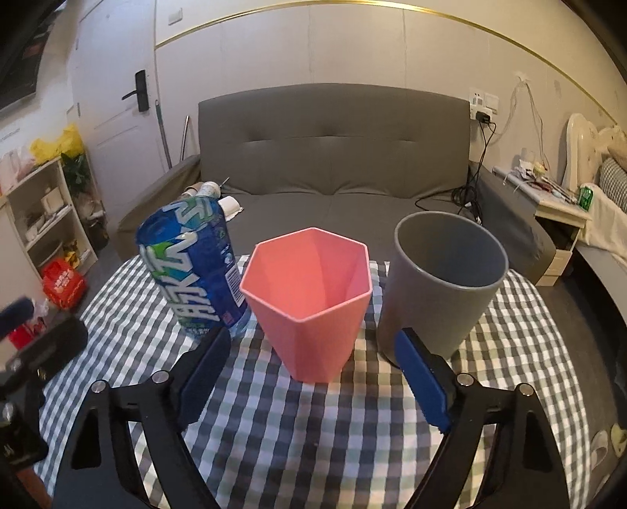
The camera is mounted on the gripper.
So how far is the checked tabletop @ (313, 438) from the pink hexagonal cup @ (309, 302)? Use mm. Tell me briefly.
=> Best guess: 96 millimeters.
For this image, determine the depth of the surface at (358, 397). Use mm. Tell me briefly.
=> That's 149 millimeters.
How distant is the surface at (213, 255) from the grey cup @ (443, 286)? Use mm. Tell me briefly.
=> Just about 132 millimeters.
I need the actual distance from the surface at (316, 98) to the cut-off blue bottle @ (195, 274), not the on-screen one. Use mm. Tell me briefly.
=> It's about 886 millimeters.
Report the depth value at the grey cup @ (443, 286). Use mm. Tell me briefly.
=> The grey cup @ (443, 286) sits about 98 millimeters away.
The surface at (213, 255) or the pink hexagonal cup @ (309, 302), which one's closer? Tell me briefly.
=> It looks like the surface at (213, 255) is nearer.
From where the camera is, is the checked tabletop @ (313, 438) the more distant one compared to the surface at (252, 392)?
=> No.
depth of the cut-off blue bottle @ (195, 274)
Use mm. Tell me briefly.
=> About 137 millimeters.
